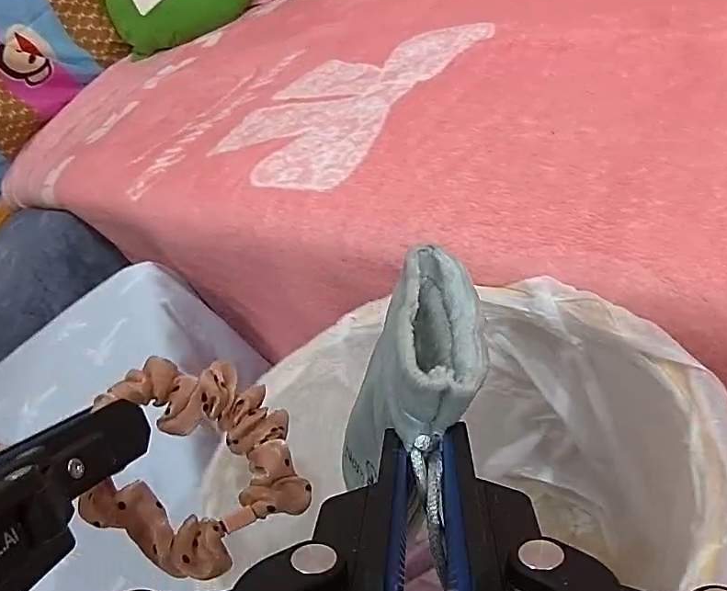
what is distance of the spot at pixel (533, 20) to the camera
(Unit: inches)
18.9 inches

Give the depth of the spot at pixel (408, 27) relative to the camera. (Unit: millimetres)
593 millimetres

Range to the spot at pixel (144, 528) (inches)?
5.9 inches

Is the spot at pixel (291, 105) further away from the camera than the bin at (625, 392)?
yes

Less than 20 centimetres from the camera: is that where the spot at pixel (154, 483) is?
no

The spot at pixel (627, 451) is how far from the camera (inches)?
11.4 inches

